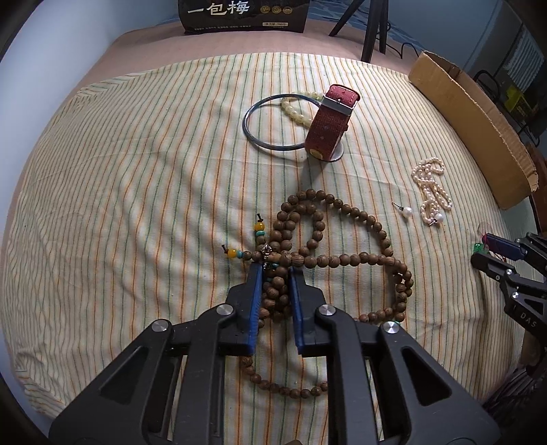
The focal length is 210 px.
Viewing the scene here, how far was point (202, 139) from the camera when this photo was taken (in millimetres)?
153

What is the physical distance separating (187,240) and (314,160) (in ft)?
0.34

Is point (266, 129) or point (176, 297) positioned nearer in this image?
point (176, 297)

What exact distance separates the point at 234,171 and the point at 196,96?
0.11 metres

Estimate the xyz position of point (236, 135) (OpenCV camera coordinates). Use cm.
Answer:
(-2.9, -6.3, 15.7)

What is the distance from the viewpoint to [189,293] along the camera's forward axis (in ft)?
0.37

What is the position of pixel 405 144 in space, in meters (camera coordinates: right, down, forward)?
(0.130, -0.070, 0.170)

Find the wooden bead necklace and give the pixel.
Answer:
(342, 260)

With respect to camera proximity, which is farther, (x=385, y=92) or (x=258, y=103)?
(x=385, y=92)

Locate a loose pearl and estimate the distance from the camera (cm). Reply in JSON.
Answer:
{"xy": [407, 212], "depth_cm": 13.6}

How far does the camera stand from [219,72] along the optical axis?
19.5cm

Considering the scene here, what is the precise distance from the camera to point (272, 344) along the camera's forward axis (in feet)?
0.34

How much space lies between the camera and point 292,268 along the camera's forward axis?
0.372 feet

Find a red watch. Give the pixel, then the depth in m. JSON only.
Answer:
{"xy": [333, 123], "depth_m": 0.113}

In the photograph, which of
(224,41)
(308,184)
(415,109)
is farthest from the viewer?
(224,41)

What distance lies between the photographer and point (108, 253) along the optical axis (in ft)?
0.38

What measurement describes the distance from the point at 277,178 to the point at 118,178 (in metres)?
0.13

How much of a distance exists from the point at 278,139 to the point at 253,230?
0.08 metres

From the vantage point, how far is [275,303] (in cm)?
10.9

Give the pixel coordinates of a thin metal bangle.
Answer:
[253,137]

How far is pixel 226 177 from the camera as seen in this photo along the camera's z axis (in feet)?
0.46

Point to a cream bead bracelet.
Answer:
[294, 111]

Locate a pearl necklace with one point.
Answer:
(432,188)
